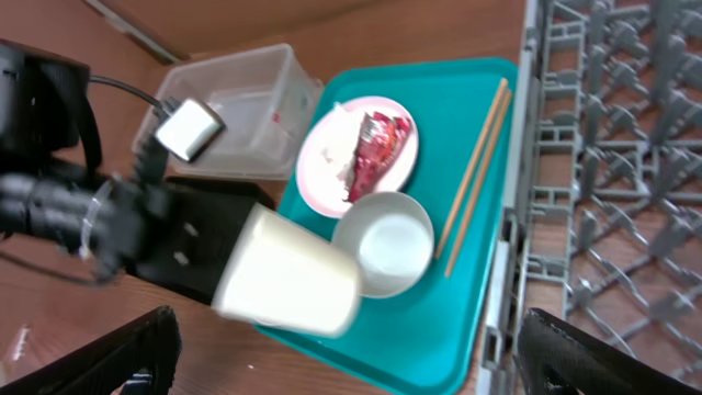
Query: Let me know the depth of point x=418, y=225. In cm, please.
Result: 41.5 cm
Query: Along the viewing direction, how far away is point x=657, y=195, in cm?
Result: 30.3 cm
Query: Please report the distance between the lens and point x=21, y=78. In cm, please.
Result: 20.9 cm
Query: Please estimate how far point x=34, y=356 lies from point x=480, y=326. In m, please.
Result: 0.884 m
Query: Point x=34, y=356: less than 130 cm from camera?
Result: Yep
